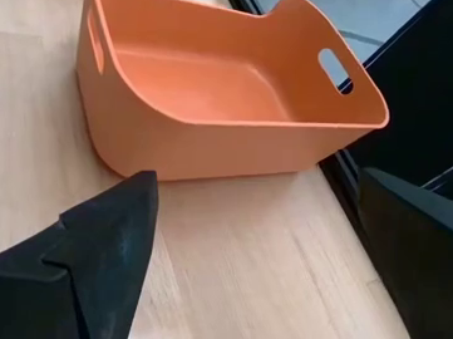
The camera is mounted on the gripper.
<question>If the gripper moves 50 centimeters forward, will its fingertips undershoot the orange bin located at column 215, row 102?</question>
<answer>no</answer>
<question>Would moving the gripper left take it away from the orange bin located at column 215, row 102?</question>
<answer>no</answer>
